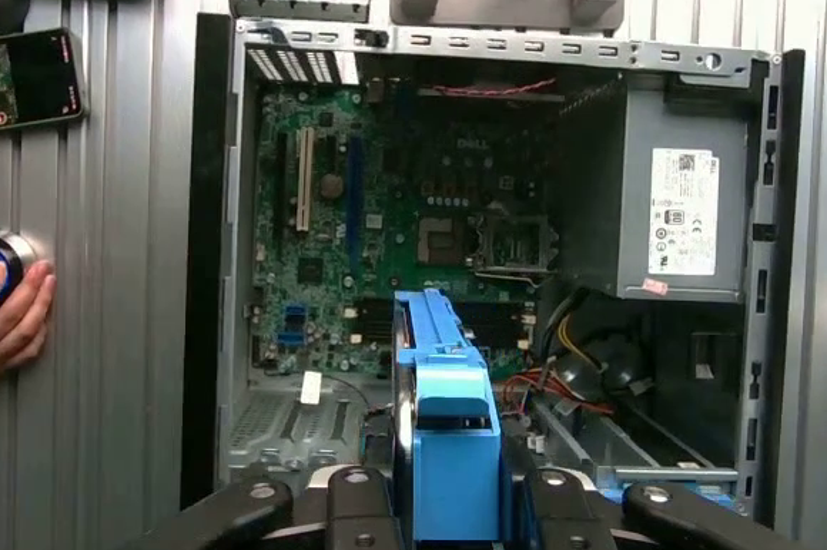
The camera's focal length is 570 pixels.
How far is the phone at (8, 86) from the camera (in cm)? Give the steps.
Physical span ≈ 7.8 cm
Edge pixels: (1, 37), (15, 127)
Apparent span = √((15 - 1)² + (127 - 37)²) = 91 px
Depth = focal length × physical span / apparent span = 570 × 7.8 / 91 = 48.9 cm
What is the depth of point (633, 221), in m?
0.35
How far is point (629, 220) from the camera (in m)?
0.35
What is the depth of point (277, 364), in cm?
48.5
